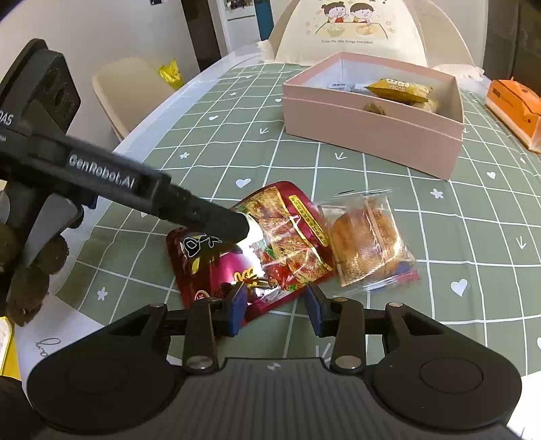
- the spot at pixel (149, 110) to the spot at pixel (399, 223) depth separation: 0.835 m.
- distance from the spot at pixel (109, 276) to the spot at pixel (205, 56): 3.708 m.
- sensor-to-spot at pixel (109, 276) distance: 0.196 m.
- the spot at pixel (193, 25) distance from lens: 2.414 m.
